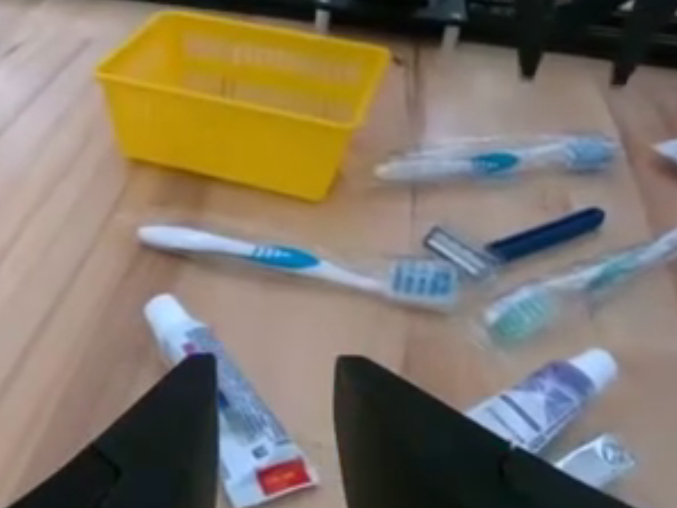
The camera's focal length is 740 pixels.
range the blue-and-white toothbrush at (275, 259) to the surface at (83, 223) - 0.106m
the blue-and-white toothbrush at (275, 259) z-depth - 0.357m
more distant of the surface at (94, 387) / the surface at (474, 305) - the surface at (474, 305)
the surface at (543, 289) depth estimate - 0.388m
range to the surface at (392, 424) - 0.083m
